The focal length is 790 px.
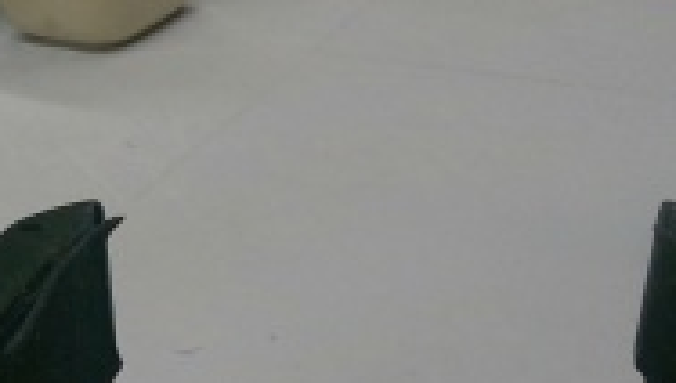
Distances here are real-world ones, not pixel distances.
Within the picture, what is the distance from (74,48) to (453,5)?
7.41 inches

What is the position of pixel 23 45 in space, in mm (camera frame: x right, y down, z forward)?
(-156, -72, 387)

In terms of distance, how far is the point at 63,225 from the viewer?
8.8 centimetres

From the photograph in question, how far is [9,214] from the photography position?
0.841 ft

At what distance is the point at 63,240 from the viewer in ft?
0.277

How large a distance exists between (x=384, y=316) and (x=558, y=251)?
57 millimetres

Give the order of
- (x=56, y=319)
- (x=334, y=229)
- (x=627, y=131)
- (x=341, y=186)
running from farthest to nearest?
(x=627, y=131)
(x=341, y=186)
(x=334, y=229)
(x=56, y=319)

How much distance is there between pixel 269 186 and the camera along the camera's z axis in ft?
0.867

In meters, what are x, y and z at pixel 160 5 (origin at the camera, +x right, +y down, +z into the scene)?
(-0.086, -0.090, 0.384)

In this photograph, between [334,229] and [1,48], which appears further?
[1,48]

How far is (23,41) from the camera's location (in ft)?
1.290

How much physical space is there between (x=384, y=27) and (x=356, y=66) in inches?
1.91

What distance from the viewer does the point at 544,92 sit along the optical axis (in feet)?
1.024

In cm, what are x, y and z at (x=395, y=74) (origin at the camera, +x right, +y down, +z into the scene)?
(2.4, -4.9, 33.3)

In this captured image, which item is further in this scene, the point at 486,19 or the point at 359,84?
the point at 486,19

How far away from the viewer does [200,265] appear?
0.229 metres

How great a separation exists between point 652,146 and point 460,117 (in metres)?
0.068

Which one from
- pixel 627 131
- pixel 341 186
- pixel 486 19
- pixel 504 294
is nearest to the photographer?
pixel 504 294

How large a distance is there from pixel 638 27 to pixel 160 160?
22.4 cm

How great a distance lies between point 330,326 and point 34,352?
0.448 feet

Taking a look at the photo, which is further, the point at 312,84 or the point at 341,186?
the point at 312,84

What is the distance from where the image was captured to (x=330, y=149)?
11.13 inches

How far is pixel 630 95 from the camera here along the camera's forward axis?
306 mm
